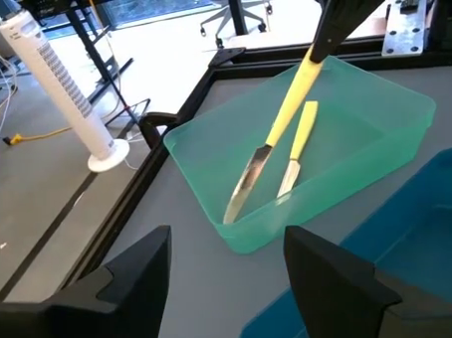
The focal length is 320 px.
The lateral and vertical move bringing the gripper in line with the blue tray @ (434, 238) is 8.0 inches to the right and 3.5 inches down.
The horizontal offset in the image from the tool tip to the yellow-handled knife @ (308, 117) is 5.4 inches to the right.
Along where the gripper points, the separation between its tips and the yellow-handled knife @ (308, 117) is 13.4 inches.
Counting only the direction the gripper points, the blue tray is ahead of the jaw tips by 6.1 inches.
